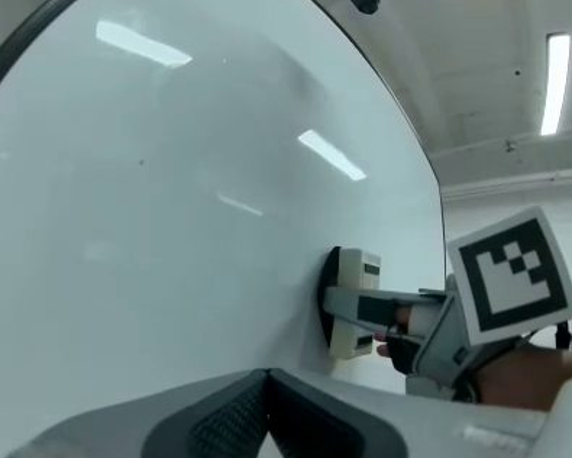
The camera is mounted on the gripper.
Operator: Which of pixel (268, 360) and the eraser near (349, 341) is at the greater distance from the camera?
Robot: The eraser near (349, 341).
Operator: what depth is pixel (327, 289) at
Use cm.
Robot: 21.9 centimeters.
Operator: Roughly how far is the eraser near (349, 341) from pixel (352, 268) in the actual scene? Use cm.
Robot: 7.6 centimeters.
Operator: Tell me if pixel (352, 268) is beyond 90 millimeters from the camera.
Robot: Yes.
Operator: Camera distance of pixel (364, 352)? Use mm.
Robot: 219 millimeters.
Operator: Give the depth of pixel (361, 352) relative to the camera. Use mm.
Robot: 215 millimeters.
